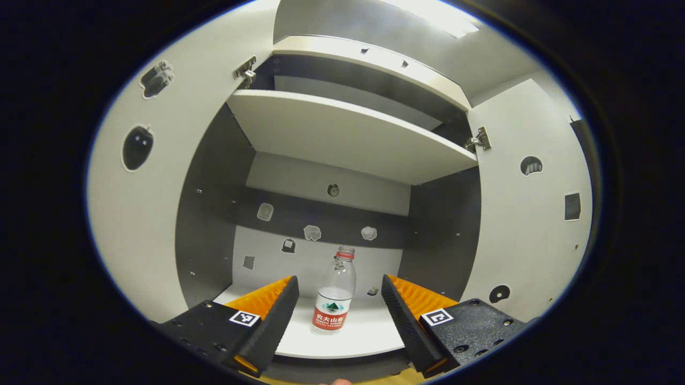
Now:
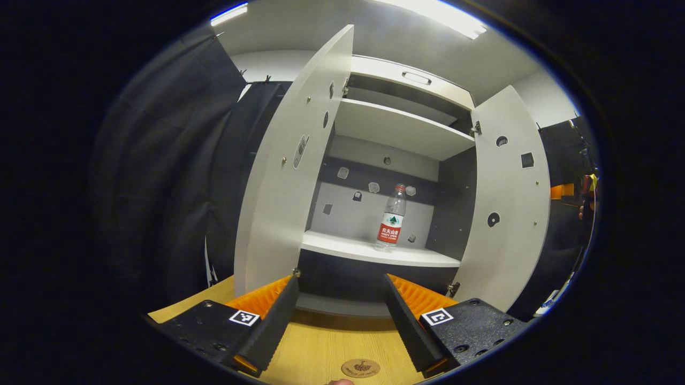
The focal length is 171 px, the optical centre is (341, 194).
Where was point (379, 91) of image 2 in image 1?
[320, 79]
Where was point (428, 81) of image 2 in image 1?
[402, 63]
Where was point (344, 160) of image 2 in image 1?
[267, 191]
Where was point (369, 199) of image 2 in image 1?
[306, 249]
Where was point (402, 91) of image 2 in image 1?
[360, 76]
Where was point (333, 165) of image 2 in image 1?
[250, 200]
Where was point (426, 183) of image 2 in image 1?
[392, 219]
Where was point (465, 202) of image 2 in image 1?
[455, 257]
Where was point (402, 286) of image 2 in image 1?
on the gripper
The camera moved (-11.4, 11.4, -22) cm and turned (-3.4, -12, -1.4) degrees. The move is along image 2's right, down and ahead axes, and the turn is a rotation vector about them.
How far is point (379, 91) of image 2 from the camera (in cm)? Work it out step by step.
Match in image 1: (320, 79)
Lens distortion: too large to triangulate
Estimated depth ≈ 50.7 cm
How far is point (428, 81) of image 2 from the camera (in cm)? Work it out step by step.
Match in image 1: (402, 63)
Lens distortion: too large to triangulate
Estimated depth ≈ 42.2 cm
